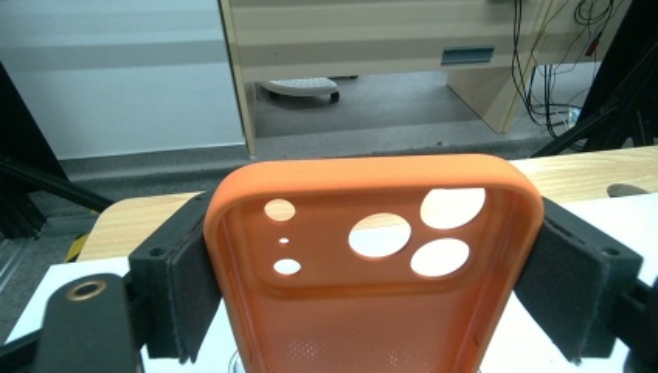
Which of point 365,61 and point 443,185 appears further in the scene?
point 365,61

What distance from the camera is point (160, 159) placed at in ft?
4.545

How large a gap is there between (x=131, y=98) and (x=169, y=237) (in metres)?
1.368

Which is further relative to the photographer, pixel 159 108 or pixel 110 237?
pixel 159 108

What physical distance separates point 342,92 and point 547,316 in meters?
1.945

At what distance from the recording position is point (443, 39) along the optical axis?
128.7 centimetres

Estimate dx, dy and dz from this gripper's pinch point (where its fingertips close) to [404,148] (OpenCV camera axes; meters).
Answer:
(0.331, -0.175, 1.408)

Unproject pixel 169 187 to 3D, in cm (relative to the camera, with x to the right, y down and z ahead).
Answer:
(-61.8, 0.6, 130.5)

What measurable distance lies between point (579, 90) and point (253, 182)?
193.1 centimetres

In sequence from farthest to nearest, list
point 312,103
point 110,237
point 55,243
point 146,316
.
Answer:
1. point 312,103
2. point 55,243
3. point 110,237
4. point 146,316

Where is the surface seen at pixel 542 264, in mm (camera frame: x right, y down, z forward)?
(50, 19, 79)

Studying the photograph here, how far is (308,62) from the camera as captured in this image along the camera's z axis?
127.3cm

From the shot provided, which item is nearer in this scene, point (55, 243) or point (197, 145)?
point (55, 243)

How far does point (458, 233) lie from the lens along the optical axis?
8.5cm

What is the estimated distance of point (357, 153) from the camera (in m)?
1.492

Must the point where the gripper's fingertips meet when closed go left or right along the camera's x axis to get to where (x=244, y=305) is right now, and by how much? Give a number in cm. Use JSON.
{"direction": "left", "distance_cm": 3.4}

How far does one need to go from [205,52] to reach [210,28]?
81 mm

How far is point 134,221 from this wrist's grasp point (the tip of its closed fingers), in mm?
295

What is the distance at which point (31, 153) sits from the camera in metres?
1.000

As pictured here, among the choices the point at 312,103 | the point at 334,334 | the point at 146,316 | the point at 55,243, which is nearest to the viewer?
the point at 146,316

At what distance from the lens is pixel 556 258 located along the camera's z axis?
74 mm

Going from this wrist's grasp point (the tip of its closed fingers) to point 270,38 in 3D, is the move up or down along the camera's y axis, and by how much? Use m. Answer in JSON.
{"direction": "up", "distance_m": 0.531}

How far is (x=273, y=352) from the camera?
10.7 cm

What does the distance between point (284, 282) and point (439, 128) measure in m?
1.686

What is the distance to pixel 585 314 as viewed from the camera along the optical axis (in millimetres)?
68

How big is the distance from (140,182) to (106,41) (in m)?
0.518

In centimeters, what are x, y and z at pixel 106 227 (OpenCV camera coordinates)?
(-21.5, 4.1, 32.3)
